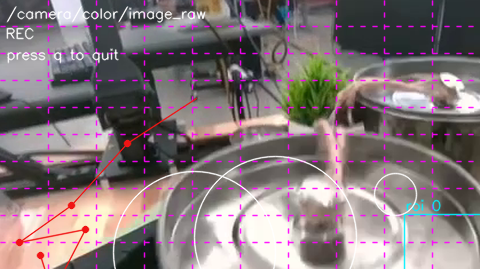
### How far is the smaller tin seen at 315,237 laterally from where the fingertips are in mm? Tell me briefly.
About 3 mm left, I think.

